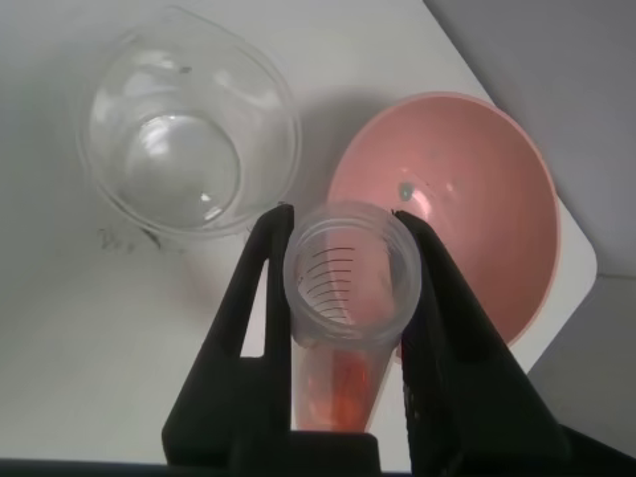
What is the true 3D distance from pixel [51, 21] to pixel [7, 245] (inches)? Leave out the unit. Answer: 4.9
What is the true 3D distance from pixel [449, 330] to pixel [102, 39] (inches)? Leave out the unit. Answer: 9.9
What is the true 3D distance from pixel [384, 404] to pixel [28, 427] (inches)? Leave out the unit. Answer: 8.6
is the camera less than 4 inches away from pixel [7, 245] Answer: no
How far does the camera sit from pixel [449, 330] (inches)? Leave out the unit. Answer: 3.4
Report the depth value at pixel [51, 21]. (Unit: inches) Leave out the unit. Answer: 9.1
